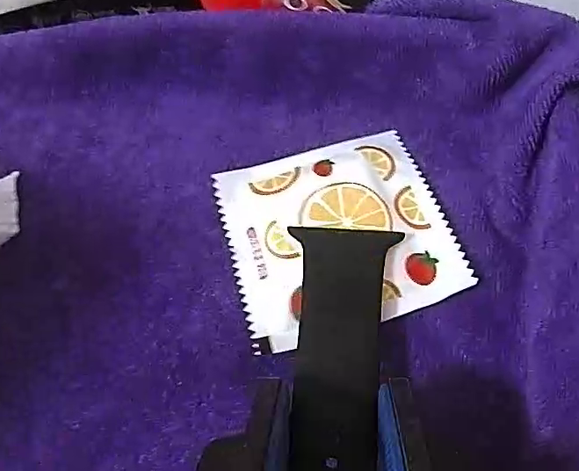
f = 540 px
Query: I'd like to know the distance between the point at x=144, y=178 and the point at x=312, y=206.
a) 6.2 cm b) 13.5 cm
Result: a
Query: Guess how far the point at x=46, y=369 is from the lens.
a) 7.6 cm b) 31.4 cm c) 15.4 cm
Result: c
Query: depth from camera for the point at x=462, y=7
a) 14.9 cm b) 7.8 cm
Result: a
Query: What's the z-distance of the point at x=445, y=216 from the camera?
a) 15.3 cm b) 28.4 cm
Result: a
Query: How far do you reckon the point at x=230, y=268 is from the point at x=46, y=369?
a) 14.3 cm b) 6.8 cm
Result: b
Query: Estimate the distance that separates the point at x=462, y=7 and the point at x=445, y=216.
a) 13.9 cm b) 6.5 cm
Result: b
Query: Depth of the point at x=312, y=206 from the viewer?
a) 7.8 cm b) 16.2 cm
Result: b
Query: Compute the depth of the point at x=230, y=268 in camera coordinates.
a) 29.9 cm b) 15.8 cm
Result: b
